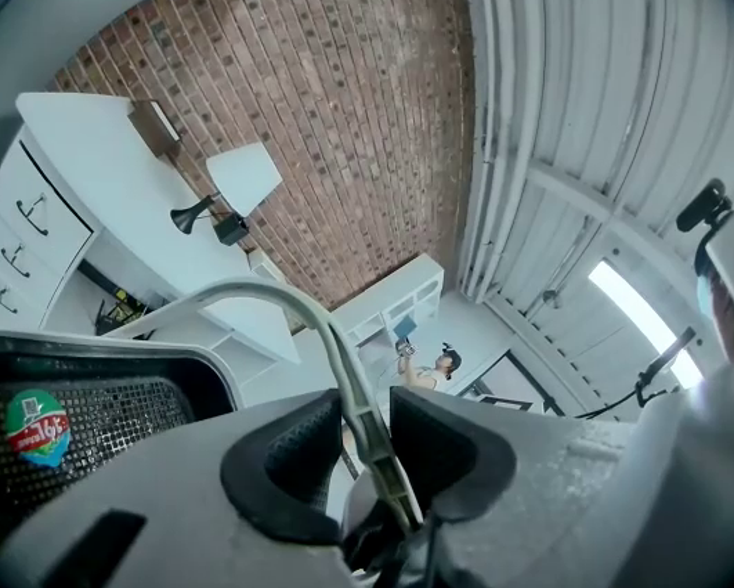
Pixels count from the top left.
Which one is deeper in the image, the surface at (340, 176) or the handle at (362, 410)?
The surface at (340, 176).

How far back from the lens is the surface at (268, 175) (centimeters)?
Around 52.1 centimeters.

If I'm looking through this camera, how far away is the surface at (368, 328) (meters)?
Around 1.750 meters.

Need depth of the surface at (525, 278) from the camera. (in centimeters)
Around 206.0 centimeters.

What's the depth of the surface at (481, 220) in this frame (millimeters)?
Around 1764 millimeters.

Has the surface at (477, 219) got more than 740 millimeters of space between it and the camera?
Yes.

